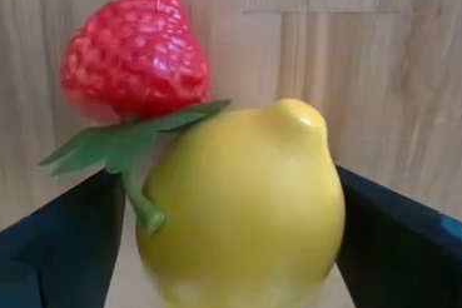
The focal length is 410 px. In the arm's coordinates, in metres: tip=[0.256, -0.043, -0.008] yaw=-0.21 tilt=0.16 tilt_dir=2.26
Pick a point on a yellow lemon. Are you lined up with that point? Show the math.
Yellow lemon: pixel (240, 213)
Going straight down, the gripper lands at: (226, 179)
Error right in the image ~ 0.003 m
Error up in the image ~ 0.008 m (measured parallel to the ground, though from here the point appears below the landing spot)
Image right, in the arm's axes = (cos(yaw), sin(yaw)) = (cos(-0.21), sin(-0.21)) = (0.978, -0.208)
Image up, in the arm's axes = (-sin(yaw), cos(yaw)) = (0.208, 0.978)
Move = error right * image right + error up * image up = 0.003 * (0.978, -0.208) + 0.008 * (0.208, 0.978) = (0.005, 0.007) m
New position = tip + move = (0.256, -0.043) + (0.005, 0.007) = (0.261, -0.036) m
Length of the move = sqrt(0.005**2 + 0.007**2) = 0.009 m
Lined up (within 0.02 m)? 0.009 < 0.02, so yes
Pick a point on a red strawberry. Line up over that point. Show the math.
Red strawberry: pixel (134, 52)
Going straight down, the gripper lands at: (226, 179)
Error right in the image ~ -0.018 m
Error up in the image ~ 0.036 m
Image right, in the arm's axes = (cos(yaw), sin(yaw)) = (cos(-0.21), sin(-0.21)) = (0.978, -0.208)
Image up, in the arm's axes = (-sin(yaw), cos(yaw)) = (0.208, 0.978)
Move = error right * image right + error up * image up = -0.018 * (0.978, -0.208) + 0.036 * (0.208, 0.978) = (-0.010, 0.039) m
New position = tip + move = (0.256, -0.043) + (-0.010, 0.039) = (0.246, -0.004) m
Length of the move = sqrt((-0.010)**2 + 0.039**2) = 0.040 m
Lined up before moving (within 0.02 m)? 0.040 >= 0.02, so no
